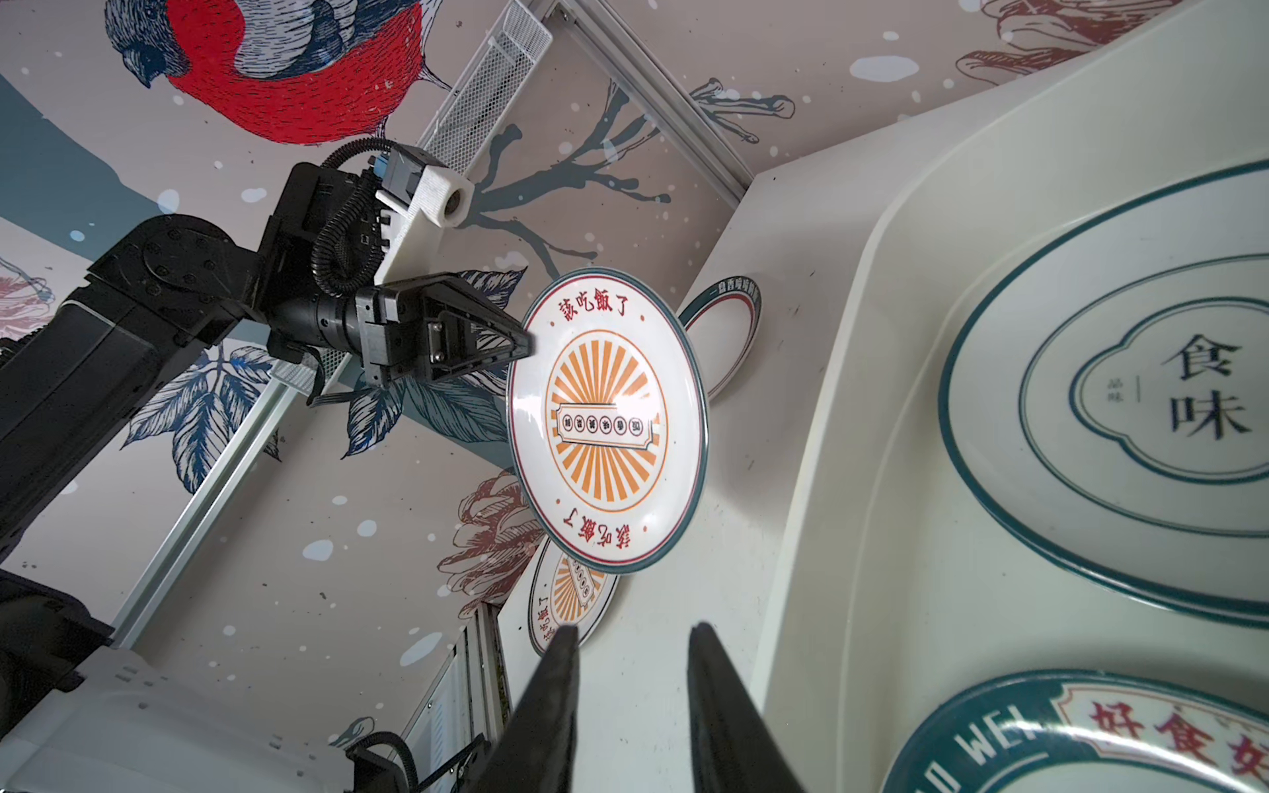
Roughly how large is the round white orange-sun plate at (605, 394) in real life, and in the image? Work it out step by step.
Real size ≈ 17.5 cm
Edge pixels: (599, 269), (616, 573)
Apparent size = √((616 − 599)² + (573 − 269)²) = 304 px
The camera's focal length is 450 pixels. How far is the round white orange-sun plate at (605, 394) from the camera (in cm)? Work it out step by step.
Distance = focal length × real size / apparent size = 450 × 17.5 / 304 = 25.9 cm
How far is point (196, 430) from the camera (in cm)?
52.0
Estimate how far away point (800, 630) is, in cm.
19.4
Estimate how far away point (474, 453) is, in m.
0.64
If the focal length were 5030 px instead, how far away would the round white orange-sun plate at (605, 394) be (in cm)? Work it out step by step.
Distance = focal length × real size / apparent size = 5030 × 17.5 / 304 = 289.6 cm
